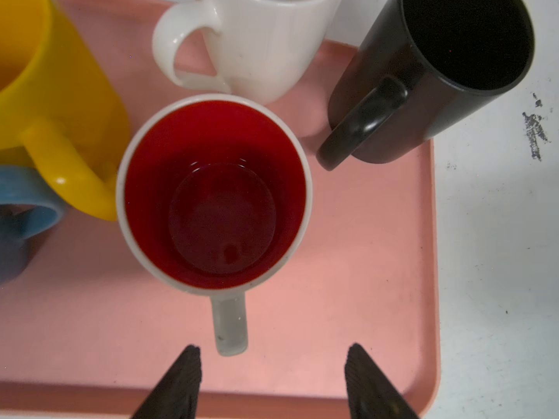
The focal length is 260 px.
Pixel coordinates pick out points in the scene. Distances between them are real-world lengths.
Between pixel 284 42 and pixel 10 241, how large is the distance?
177mm

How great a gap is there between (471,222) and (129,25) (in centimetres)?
32.4

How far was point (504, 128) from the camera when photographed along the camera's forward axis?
260mm

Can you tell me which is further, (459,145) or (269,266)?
(459,145)

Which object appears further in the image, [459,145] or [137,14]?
[459,145]

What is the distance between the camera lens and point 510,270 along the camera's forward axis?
233 mm

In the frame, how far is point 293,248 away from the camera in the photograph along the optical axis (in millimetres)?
115

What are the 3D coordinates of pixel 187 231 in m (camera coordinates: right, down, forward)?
(-0.066, 0.015, 0.184)

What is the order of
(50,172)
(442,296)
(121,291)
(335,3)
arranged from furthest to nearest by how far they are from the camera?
(442,296) → (121,291) → (335,3) → (50,172)

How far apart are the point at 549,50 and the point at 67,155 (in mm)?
445

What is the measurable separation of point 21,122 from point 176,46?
0.068m

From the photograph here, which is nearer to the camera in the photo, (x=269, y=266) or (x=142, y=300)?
(x=269, y=266)

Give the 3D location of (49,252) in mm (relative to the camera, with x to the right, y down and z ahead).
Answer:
(-151, 26, 167)

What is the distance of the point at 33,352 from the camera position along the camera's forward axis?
15.7 cm

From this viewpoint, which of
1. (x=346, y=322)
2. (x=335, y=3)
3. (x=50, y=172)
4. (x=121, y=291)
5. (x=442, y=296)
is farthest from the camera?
(x=442, y=296)

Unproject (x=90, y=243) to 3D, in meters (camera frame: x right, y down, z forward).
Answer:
(-0.127, 0.021, 0.173)

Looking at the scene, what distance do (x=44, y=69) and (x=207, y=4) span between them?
0.073 m

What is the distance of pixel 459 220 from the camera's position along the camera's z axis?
0.233m

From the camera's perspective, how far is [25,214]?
5.62 inches

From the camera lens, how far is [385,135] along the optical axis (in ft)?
0.588

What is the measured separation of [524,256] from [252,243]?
0.240 m

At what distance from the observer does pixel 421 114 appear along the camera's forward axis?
0.152 metres

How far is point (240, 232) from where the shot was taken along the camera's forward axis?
0.190 metres
